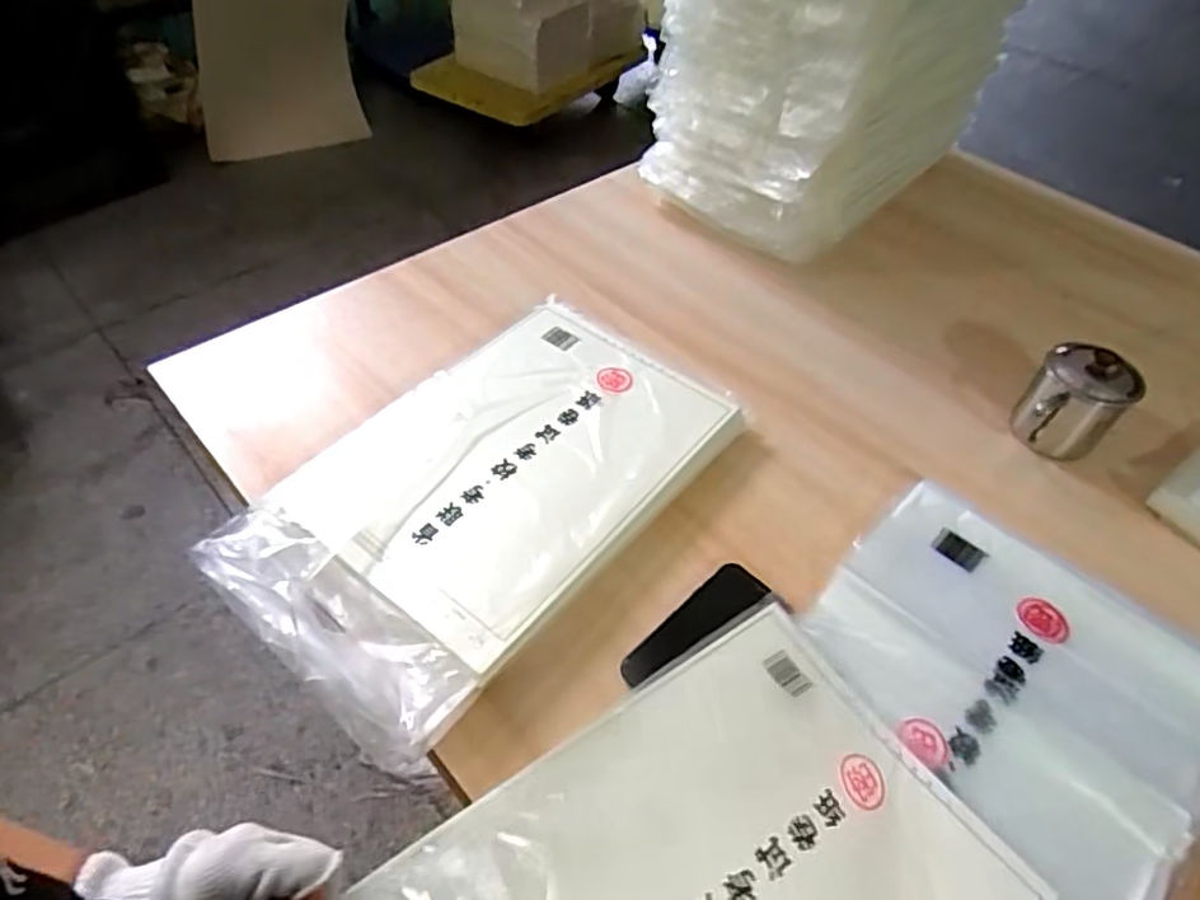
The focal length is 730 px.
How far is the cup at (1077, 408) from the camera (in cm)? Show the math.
Edge pixels: (1114, 351), (1035, 453)
Real span ~ 13.0 cm
Span in the image = sqrt((1114 - 1035)**2 + (453 - 351)**2) = 129 px
Depth = focal length * real span / span in the image = 730 * 13.0 / 129 = 73.6 cm
